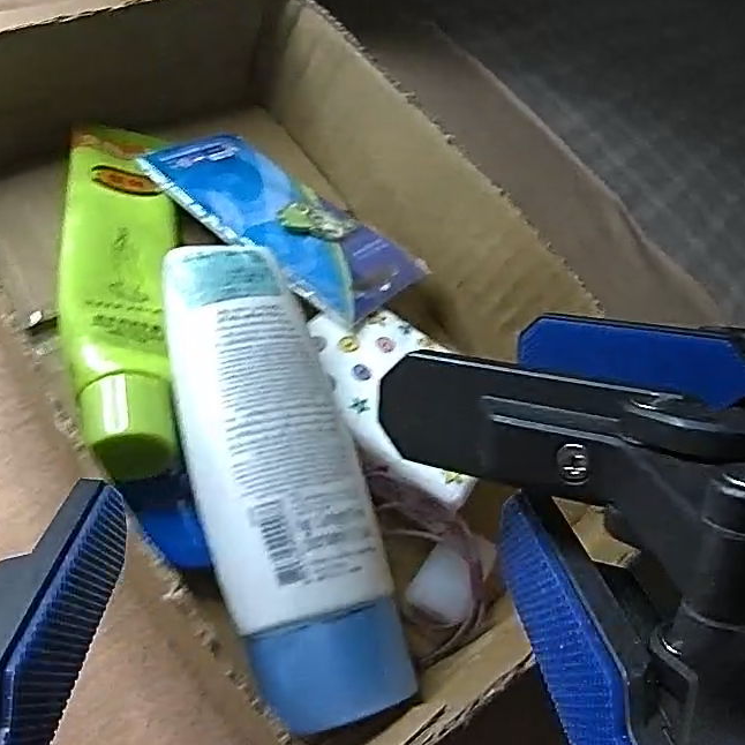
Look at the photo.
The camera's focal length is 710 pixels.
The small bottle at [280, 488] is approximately 4.6 cm in width.
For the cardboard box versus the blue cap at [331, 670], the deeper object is the cardboard box.
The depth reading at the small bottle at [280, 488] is 18.0 cm.
